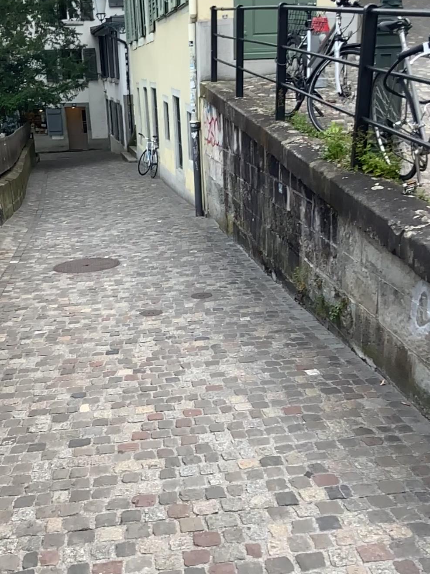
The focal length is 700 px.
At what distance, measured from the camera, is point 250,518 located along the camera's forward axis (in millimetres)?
2715

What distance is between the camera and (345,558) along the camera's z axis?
245 cm

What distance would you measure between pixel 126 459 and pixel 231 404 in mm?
768

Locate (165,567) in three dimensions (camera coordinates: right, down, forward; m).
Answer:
(-0.17, 0.99, 2.44)

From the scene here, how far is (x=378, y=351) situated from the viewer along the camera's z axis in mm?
4086

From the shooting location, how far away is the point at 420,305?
3.46m

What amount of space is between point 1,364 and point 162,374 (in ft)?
3.64

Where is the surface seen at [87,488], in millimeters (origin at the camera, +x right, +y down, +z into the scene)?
(-553, 873, 2977)

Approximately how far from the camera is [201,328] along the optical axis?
4930 mm

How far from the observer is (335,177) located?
432cm

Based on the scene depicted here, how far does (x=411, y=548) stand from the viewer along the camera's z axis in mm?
2496

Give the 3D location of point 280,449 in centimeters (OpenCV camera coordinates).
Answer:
(30, 76, 325)

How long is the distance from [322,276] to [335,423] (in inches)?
62.9

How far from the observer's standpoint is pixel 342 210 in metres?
4.23

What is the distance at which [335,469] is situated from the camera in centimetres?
304
